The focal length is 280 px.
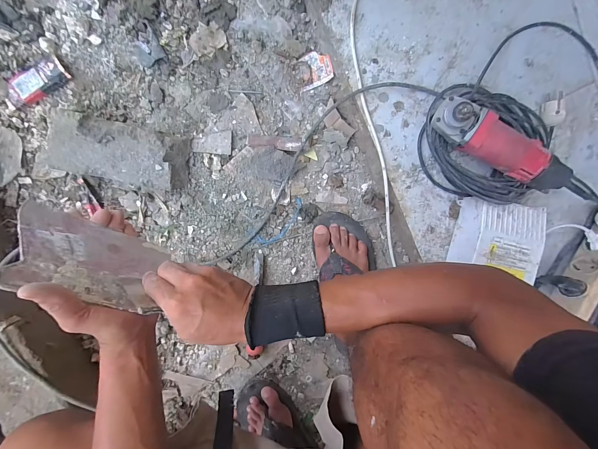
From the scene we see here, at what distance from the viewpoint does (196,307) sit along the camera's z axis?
27.7 cm

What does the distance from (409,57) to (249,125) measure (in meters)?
0.311

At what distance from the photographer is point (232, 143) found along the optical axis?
20.91 inches

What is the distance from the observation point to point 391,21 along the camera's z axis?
0.478 m

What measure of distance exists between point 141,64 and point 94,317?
17.70 inches

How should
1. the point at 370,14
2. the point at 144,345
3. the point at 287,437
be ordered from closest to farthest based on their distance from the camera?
the point at 144,345
the point at 370,14
the point at 287,437

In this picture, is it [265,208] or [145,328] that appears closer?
[145,328]

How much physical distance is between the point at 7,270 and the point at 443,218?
0.613 m

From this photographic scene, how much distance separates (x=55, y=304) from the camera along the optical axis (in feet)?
0.802

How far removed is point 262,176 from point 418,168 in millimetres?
295

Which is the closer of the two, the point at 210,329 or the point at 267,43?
the point at 210,329

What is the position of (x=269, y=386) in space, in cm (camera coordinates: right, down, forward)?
(-6.2, 33.8, 58.0)

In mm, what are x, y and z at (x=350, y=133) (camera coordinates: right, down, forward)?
(101, -178, 541)

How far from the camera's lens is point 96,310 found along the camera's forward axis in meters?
0.276

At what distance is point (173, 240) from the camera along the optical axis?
0.539 m

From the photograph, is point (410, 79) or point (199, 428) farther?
point (410, 79)

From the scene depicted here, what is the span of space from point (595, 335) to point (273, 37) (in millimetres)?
581

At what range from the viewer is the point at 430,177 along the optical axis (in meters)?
0.519

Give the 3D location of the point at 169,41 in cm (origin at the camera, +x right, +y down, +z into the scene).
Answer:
(-23.3, -32.9, 49.8)

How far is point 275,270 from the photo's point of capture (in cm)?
55.6

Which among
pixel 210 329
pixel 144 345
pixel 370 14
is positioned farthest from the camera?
pixel 370 14

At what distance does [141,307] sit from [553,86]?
0.765 metres

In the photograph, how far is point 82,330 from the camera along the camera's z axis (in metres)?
0.270
